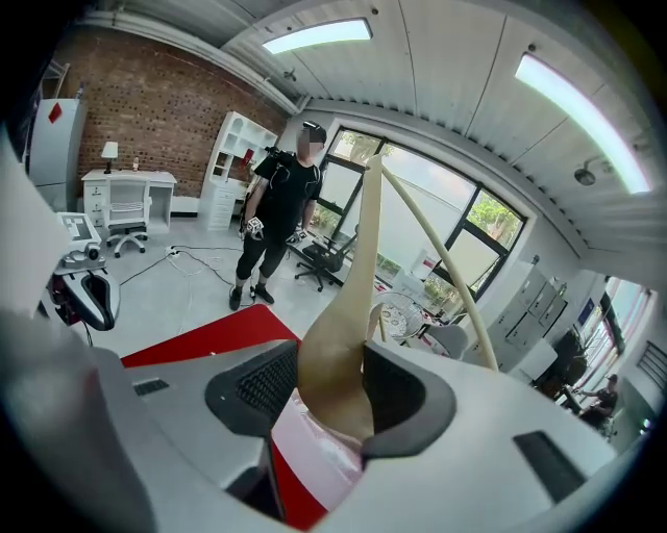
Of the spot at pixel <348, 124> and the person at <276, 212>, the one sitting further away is the spot at pixel <348, 124>.
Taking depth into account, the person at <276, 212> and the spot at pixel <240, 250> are 160 cm apart.
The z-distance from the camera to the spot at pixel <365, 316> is 10 cm.
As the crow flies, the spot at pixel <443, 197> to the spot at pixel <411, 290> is 166 cm.
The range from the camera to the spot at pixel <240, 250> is 229 cm.
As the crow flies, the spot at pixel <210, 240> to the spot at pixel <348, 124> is 318 cm.
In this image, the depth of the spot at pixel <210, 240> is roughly 207 cm.
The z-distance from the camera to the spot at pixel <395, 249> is 264 cm.
